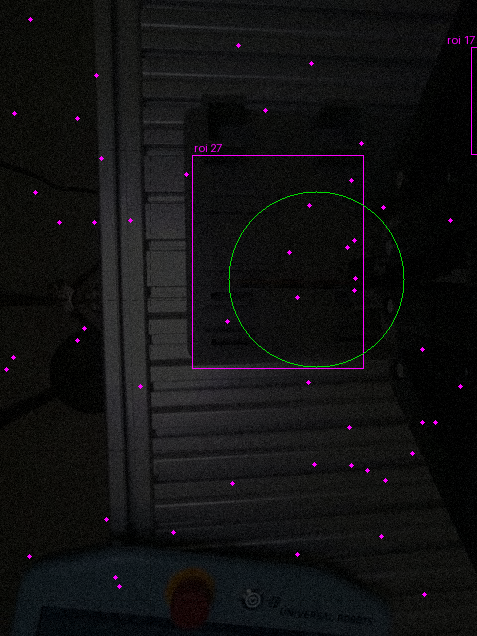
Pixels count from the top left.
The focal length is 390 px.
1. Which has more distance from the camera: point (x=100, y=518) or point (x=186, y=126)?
point (x=100, y=518)
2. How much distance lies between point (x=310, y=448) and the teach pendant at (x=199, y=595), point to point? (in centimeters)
14.0
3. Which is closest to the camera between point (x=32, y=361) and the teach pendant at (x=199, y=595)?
teach pendant at (x=199, y=595)
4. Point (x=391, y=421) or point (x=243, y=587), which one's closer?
point (x=243, y=587)
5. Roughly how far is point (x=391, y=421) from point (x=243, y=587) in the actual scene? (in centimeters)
18.2
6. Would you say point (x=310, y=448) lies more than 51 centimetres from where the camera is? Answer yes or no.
no
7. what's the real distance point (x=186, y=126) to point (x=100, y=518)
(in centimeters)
123.0
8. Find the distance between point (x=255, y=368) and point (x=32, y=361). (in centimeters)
102.4
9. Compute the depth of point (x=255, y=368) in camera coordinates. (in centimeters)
33.7
